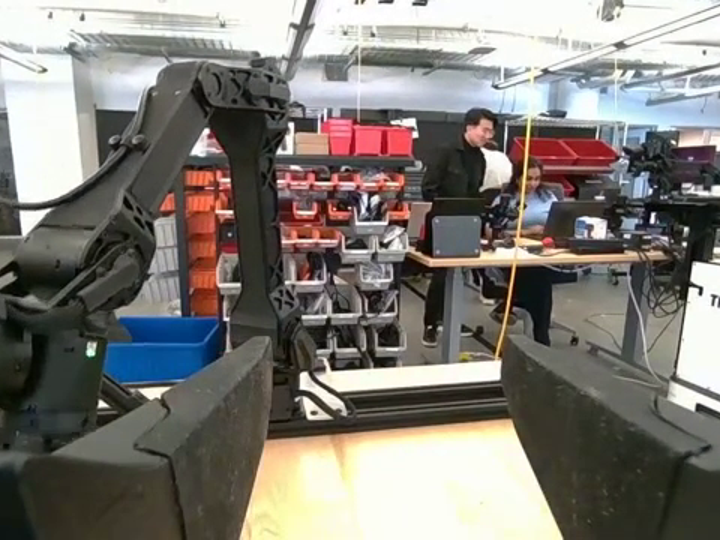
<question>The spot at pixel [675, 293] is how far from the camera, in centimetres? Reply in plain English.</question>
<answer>From the lens, the spot at pixel [675, 293] is about 252 cm away.</answer>
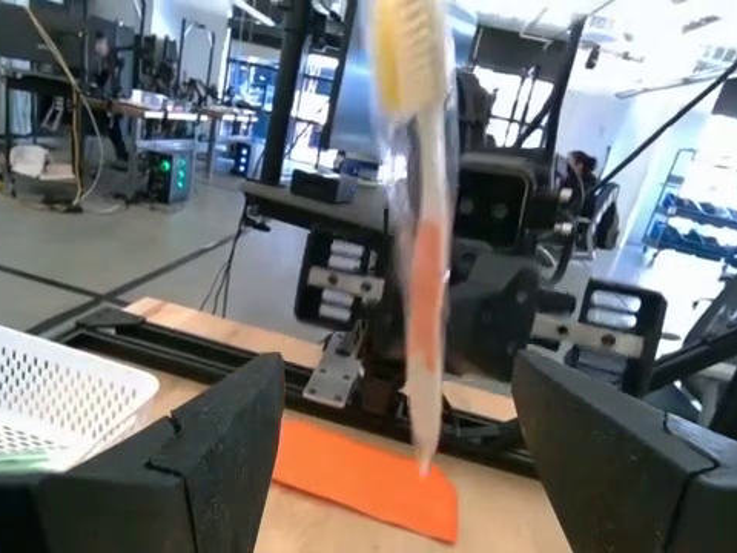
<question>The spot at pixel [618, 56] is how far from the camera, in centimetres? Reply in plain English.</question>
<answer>From the lens, the spot at pixel [618, 56] is about 415 cm away.</answer>
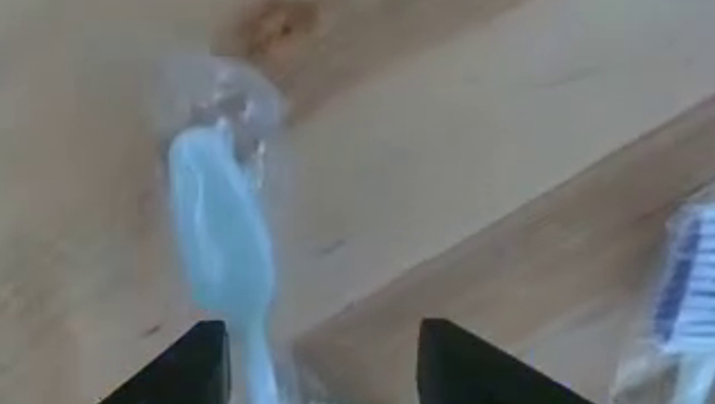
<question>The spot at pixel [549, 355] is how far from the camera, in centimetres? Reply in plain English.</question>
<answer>From the lens, the spot at pixel [549, 355] is about 16 cm away.</answer>
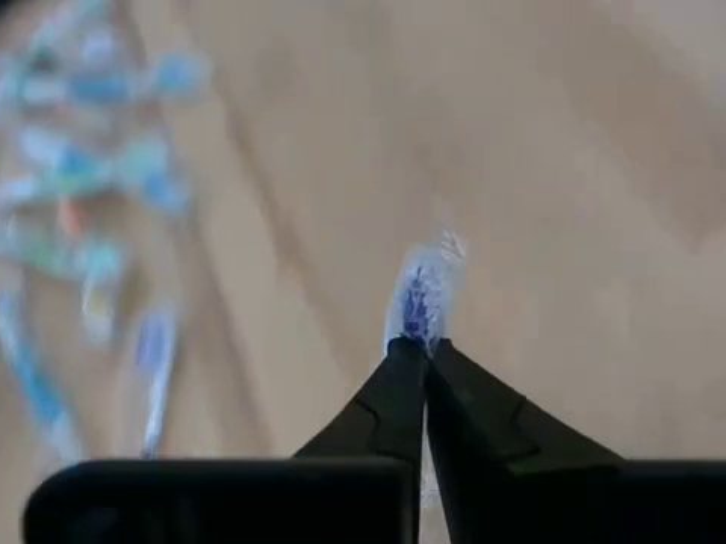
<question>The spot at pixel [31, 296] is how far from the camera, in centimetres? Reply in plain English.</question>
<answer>From the lens, the spot at pixel [31, 296] is about 32 cm away.</answer>
